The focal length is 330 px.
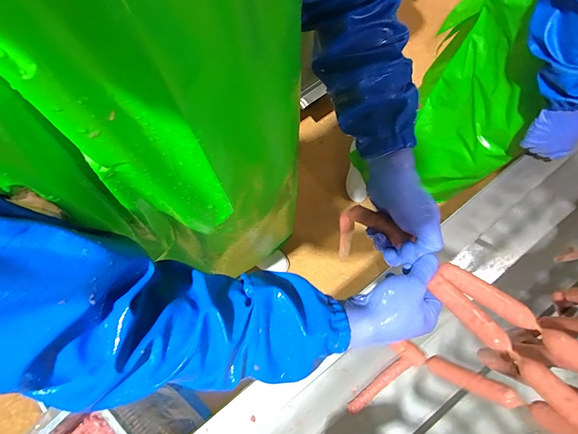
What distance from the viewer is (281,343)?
0.963 ft

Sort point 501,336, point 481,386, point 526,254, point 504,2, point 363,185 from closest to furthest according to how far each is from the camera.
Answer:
point 501,336
point 481,386
point 504,2
point 526,254
point 363,185

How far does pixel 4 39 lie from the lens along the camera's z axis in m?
0.132

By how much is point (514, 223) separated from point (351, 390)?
52.8 cm

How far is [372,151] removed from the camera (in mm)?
384

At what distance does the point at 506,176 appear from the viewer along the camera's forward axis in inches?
29.61

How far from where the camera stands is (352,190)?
1.362 meters

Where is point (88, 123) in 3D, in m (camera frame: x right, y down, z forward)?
(-0.102, -0.047, 0.170)

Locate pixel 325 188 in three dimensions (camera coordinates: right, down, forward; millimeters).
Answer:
(162, -124, 1469)

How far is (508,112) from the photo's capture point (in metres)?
0.776

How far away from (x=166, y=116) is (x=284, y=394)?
2.094ft

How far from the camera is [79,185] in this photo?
0.718 feet

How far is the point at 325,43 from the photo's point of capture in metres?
0.363

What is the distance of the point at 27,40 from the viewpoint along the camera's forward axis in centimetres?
13.6

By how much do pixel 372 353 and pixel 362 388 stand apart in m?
0.082

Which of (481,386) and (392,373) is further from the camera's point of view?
(392,373)

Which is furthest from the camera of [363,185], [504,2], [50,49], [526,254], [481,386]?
[363,185]

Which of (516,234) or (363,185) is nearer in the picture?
(516,234)

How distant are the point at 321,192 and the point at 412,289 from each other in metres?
1.143

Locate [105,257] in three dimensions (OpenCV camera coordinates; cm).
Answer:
(-11.5, 2.6, 20.9)

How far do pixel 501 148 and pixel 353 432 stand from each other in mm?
755

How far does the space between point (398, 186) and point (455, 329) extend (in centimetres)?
52.6

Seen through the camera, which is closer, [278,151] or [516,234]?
[278,151]
